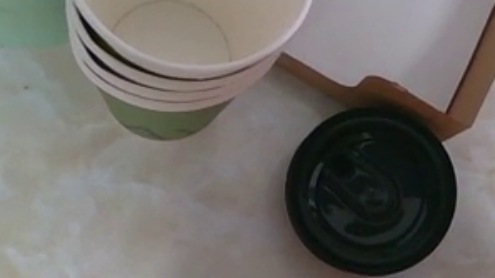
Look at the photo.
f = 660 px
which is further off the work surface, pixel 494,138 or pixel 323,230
pixel 323,230
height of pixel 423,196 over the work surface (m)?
0.034
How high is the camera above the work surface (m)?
0.363
